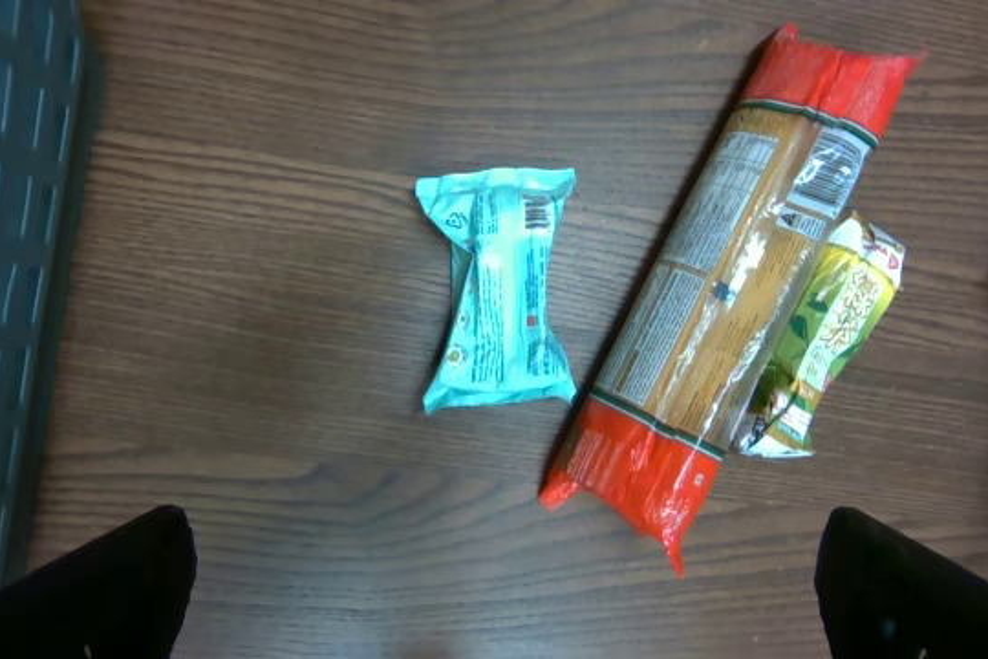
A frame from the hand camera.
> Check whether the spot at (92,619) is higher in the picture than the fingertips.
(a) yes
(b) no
(b) no
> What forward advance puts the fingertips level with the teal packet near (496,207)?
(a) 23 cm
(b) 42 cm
(a) 23 cm
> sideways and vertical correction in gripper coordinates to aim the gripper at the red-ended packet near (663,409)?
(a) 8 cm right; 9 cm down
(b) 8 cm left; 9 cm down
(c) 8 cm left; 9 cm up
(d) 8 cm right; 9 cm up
(a) 8 cm right; 9 cm down
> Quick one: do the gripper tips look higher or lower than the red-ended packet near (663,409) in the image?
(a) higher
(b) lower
(b) lower
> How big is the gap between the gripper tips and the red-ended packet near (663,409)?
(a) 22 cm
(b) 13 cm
(a) 22 cm
